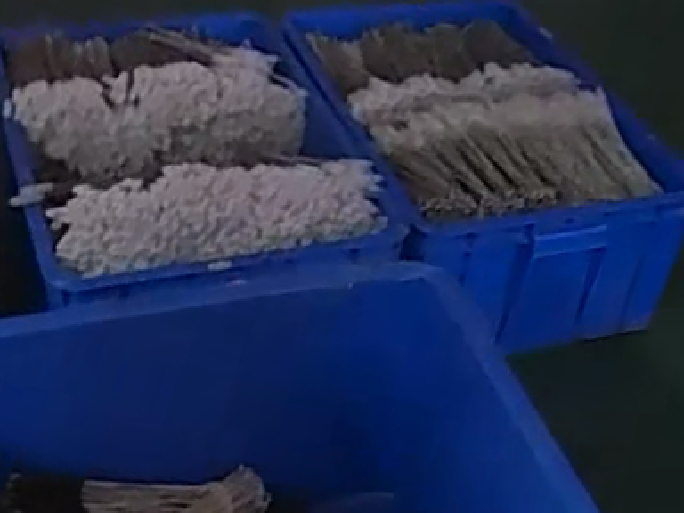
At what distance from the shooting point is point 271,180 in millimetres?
1205

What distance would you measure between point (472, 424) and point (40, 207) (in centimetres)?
65.2

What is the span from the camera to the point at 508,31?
1.66 metres

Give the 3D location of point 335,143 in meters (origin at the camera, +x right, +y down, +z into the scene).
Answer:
(-0.008, -0.157, 1.451)

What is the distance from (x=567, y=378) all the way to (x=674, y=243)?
42.2cm

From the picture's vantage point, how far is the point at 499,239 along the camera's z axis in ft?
4.10

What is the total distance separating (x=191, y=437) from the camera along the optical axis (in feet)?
2.45

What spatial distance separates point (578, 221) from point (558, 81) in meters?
0.30

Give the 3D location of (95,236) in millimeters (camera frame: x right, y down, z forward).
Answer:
(-265, -22, 1142)

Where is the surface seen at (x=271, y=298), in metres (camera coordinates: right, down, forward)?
(-0.050, 0.030, 0.743)

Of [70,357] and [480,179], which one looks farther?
[480,179]

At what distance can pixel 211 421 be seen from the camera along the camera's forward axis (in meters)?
0.74

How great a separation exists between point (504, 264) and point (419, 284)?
21.62 inches

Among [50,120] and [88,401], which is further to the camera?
[50,120]

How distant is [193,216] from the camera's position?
117.2 centimetres

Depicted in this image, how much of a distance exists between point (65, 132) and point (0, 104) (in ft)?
0.28

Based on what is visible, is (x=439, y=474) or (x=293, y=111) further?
(x=293, y=111)

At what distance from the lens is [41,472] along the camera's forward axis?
0.74 m

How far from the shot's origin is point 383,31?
1643mm

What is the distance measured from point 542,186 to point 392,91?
27.6 cm

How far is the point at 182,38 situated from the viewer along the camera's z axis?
1553 mm
